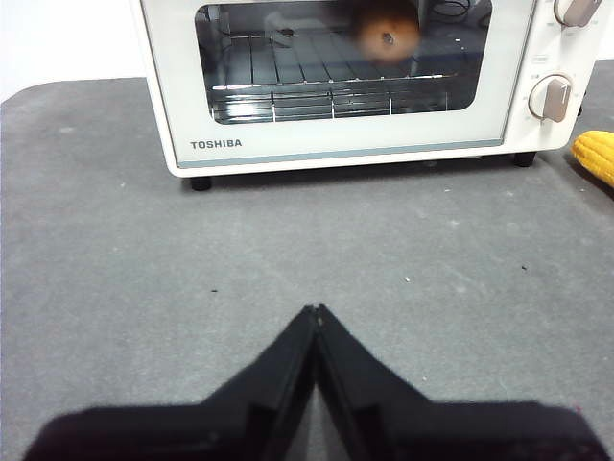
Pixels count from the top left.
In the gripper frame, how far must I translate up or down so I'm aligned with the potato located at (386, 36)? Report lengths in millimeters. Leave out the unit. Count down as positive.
-94
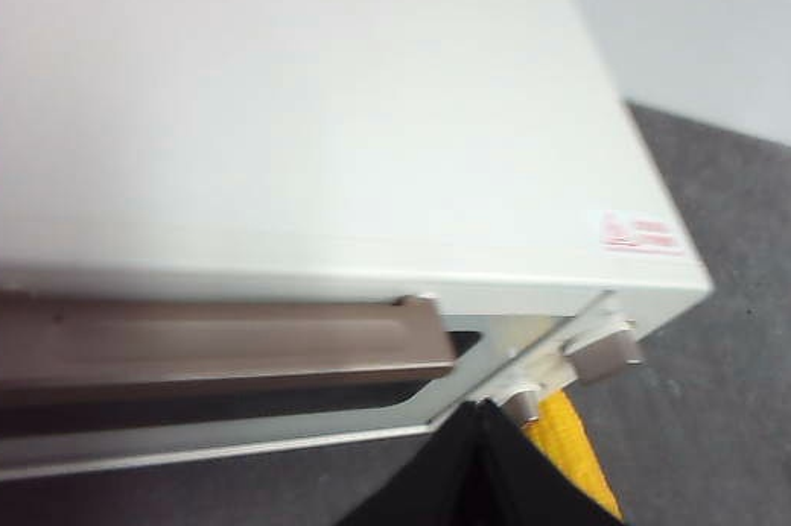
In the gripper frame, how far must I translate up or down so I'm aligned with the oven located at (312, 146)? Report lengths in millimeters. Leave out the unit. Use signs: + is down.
-34
